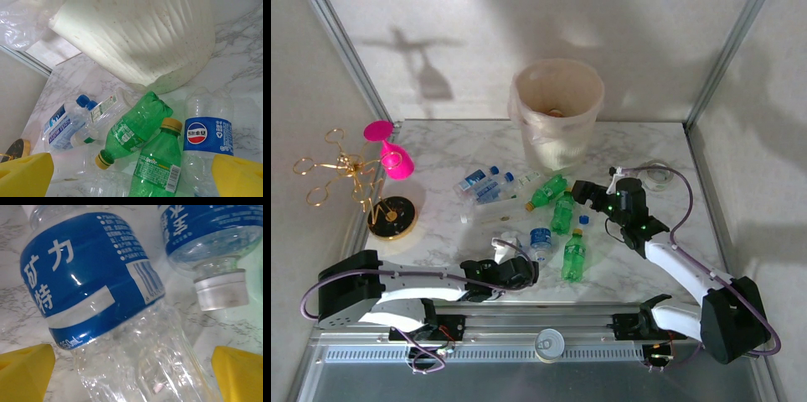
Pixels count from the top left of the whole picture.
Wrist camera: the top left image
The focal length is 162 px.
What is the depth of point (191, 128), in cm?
20.2
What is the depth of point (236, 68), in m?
0.261
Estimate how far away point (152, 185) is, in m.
0.193
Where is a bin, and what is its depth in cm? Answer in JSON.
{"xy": [143, 45], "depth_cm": 22.1}
